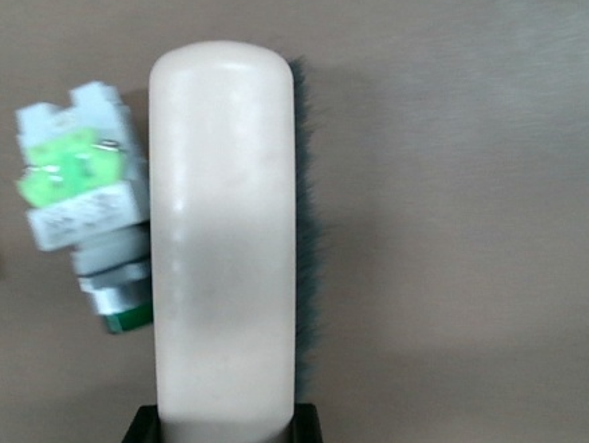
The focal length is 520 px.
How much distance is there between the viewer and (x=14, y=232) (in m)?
0.192

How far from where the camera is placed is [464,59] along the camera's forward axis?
0.169m

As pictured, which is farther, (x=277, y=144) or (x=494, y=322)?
(x=494, y=322)

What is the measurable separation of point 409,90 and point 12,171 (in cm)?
14.7

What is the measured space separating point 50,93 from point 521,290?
178mm

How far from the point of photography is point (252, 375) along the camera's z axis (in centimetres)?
13.1

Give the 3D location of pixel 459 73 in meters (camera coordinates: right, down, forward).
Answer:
(0.052, -0.047, 0.170)

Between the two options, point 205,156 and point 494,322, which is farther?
point 494,322

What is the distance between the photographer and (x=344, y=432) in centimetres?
18.5

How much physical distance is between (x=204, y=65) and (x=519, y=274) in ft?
0.395

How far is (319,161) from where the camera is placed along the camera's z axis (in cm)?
17.7

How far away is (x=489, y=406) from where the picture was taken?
17.9cm

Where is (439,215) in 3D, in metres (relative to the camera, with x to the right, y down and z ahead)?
(0.047, -0.002, 0.175)

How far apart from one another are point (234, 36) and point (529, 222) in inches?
4.51

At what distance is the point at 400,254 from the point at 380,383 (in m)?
0.046

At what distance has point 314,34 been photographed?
173 mm

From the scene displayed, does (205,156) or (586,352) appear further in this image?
(586,352)

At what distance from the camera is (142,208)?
0.510 ft

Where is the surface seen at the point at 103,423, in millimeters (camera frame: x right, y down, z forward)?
(-75, 79, 196)

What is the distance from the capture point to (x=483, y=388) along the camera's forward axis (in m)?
0.179
